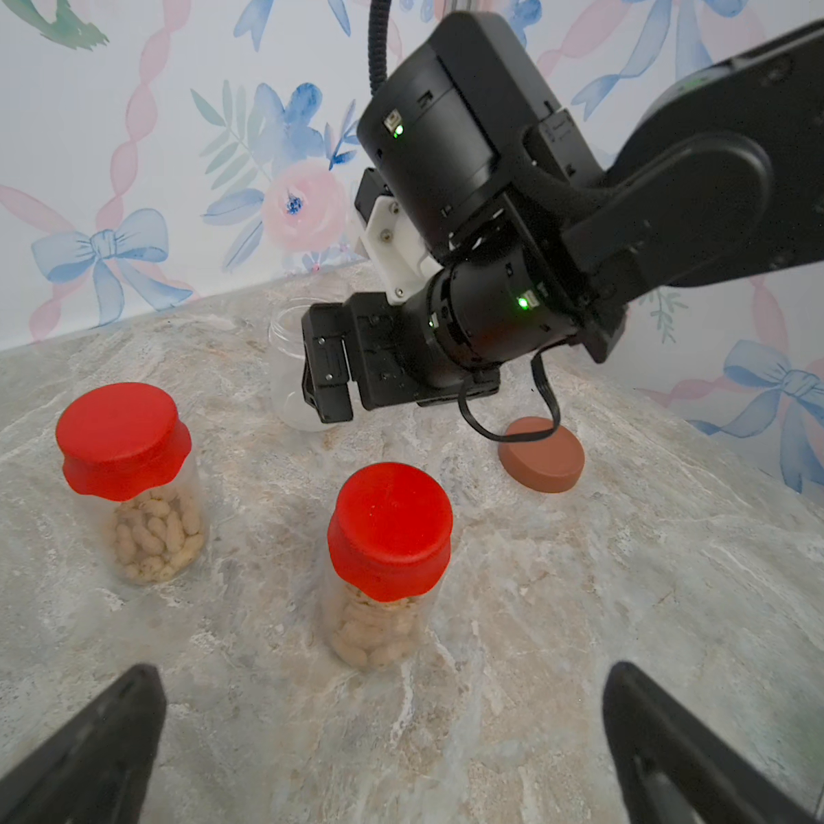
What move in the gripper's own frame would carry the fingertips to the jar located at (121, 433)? Left by 15.0 cm, then down by 3.8 cm, then forward by 16.9 cm.
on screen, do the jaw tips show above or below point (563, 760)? Above.
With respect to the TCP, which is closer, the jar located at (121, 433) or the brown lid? The jar.
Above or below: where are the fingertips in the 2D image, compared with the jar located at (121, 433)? Below.
